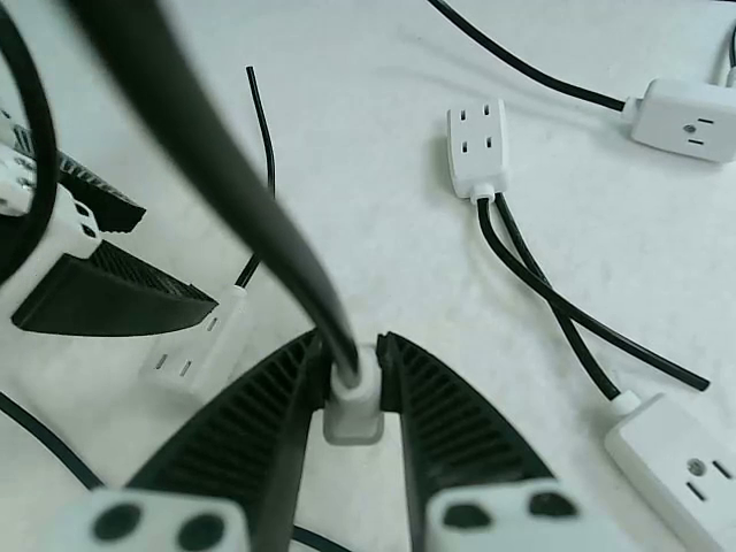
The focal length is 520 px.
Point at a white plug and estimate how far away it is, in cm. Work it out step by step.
Pixel: (681, 117)
Opposite edges: (676, 152), (689, 82)
Span in pixels = sqrt((689 - 676)^2 + (152 - 82)^2) = 71 px
Physical span ≈ 3.3 cm
Depth = focal length * physical span / span in pixels = 520 * 3.3 / 71 = 24.2 cm
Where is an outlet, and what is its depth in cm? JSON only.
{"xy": [190, 361], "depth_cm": 20.5}
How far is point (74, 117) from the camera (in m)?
0.330
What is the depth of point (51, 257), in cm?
12.8
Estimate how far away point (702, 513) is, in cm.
15.7
